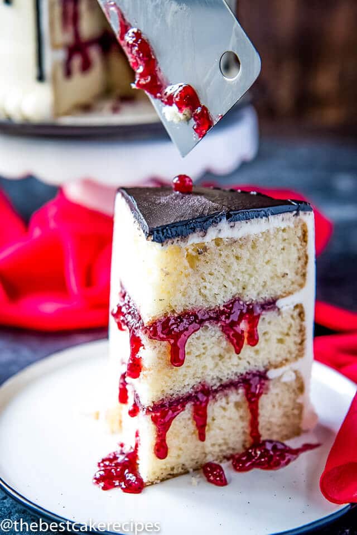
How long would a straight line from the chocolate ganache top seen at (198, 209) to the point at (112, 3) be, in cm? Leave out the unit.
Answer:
11.1
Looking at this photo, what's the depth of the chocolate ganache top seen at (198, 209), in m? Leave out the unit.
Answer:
0.460
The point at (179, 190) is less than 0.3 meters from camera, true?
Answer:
Nope.
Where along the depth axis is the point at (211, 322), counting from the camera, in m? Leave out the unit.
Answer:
0.470
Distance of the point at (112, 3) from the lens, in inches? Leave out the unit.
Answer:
19.2
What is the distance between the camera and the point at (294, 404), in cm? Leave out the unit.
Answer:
50.8
